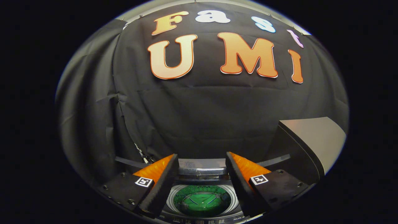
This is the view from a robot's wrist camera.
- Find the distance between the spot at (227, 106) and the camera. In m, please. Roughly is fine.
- Roughly 0.60 m
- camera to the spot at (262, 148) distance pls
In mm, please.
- Roughly 709 mm
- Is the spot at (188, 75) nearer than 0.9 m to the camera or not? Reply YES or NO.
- YES
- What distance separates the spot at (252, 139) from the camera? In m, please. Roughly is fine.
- Roughly 0.68 m
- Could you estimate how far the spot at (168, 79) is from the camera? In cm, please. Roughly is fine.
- Roughly 56 cm
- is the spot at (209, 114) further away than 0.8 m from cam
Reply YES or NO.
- NO
